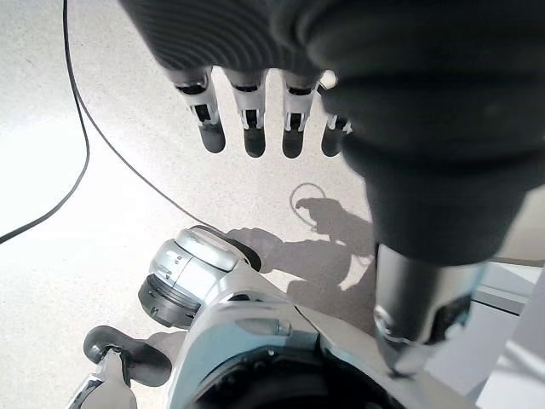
Query: Quick one: depth of the spot at <59, 308>? Reply in plain English.
Result: The spot at <59, 308> has a depth from the camera of 53 centimetres.
Query: Tell me how far into the scene the spot at <352, 217> sits, measured from the camera. Reply in plain English.
Result: Relative to the camera, the spot at <352, 217> sits at a depth of 76 centimetres.
Query: Find the depth of the spot at <87, 290>. Reply in plain English.
Result: The depth of the spot at <87, 290> is 55 centimetres.
Query: the depth at the spot at <14, 204>? Reply in plain English.
Result: The distance between the lens and the spot at <14, 204> is 52 centimetres.
Query: How far away from the viewer does the spot at <248, 236> sit? Reply in plain English.
Result: The distance between the lens and the spot at <248, 236> is 68 centimetres.
Query: Work out how far the spot at <148, 206> is from the camera's viewpoint. Reply in plain English.
Result: In camera coordinates, the spot at <148, 206> has a depth of 58 centimetres.
